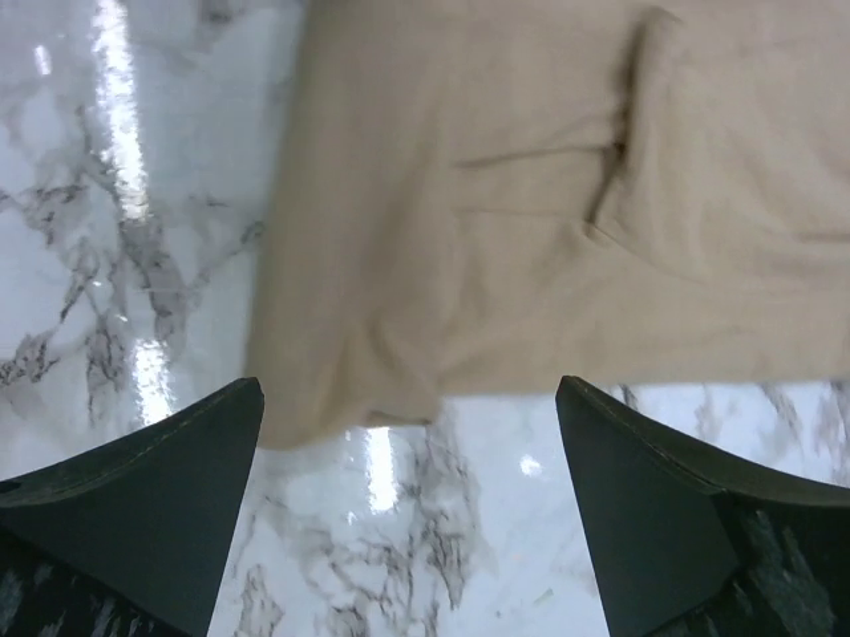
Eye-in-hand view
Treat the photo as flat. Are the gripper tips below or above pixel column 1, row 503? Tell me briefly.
The gripper tips appear above pixel column 1, row 503 in the photo.

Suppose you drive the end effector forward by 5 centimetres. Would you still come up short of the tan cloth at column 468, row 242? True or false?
true

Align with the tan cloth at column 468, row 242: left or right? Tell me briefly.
The tan cloth at column 468, row 242 lies to the gripper's right.

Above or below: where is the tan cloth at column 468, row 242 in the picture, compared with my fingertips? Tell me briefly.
The tan cloth at column 468, row 242 appears above the fingertips in the picture.

